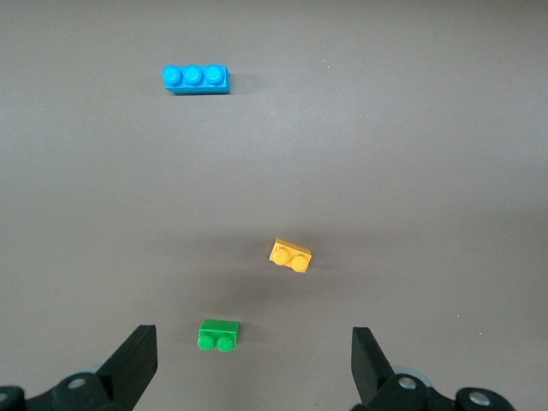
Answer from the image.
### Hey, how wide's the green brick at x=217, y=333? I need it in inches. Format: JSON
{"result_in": 2.4}

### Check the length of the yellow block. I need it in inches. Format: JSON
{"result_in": 2.3}

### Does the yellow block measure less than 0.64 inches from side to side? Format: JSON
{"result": false}

